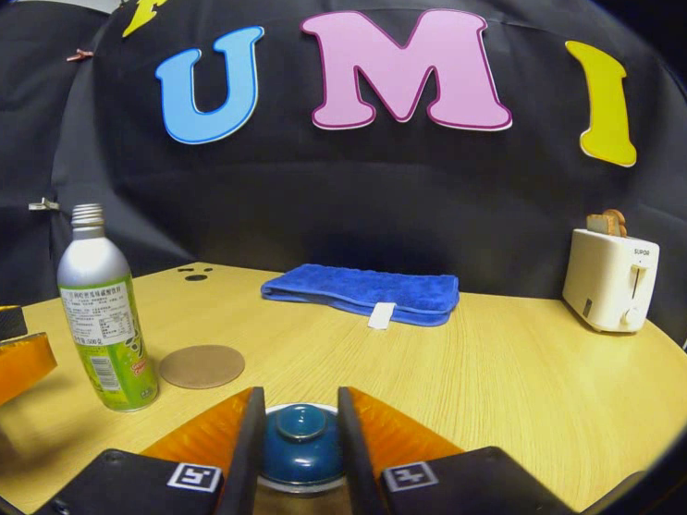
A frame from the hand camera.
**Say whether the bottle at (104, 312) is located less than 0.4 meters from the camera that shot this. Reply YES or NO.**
YES.

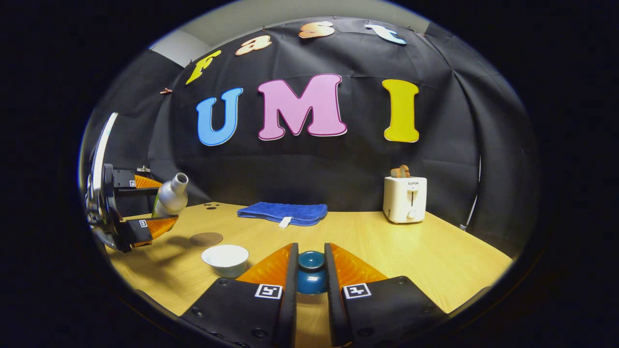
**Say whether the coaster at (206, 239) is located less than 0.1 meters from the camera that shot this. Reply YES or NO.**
NO.

